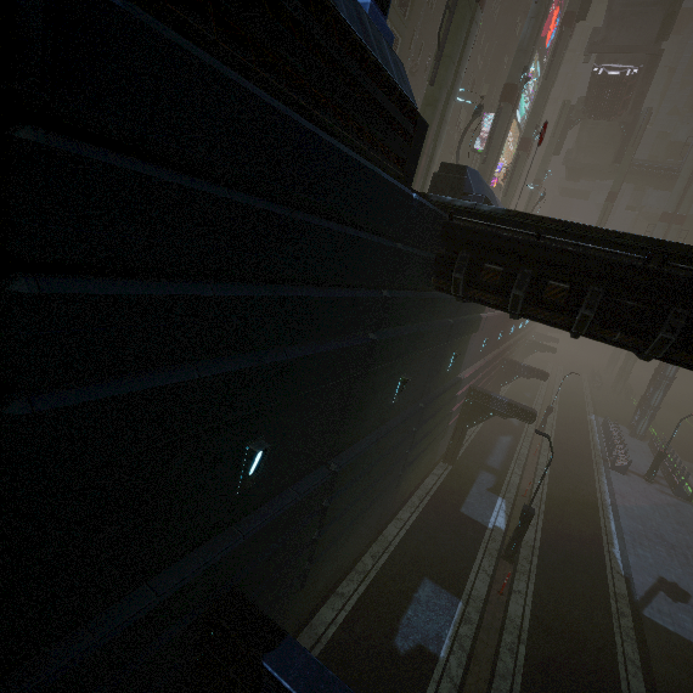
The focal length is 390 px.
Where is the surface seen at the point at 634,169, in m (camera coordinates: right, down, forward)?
(33.07, -20.34, 44.36)

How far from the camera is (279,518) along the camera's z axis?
7.12m

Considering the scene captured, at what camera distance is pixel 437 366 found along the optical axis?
14.2 metres

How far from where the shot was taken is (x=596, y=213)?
58.9 meters

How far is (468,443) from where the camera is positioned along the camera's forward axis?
2621 centimetres

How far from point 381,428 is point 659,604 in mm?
15318

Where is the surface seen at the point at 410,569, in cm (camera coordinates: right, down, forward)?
(236, 824, 1443)

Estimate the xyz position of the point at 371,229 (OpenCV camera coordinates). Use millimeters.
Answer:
(424, -1996, 6600)

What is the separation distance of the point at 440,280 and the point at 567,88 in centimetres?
8031

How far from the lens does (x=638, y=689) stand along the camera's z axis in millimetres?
12207

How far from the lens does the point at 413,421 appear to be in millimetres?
13315

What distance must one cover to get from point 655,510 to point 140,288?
103 feet

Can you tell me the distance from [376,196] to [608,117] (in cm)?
4558

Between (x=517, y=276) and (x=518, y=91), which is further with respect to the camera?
(x=518, y=91)

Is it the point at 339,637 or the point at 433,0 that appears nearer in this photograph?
the point at 339,637

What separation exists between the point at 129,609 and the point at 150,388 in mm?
3105

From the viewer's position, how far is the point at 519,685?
37.3 feet

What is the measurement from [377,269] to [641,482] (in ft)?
102

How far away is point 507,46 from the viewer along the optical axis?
3475 centimetres

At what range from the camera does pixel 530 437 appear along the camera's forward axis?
99.5ft

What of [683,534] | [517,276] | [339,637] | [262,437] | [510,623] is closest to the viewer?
[262,437]

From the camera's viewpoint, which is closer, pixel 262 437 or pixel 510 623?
pixel 262 437

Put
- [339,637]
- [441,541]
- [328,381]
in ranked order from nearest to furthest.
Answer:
[328,381] < [339,637] < [441,541]
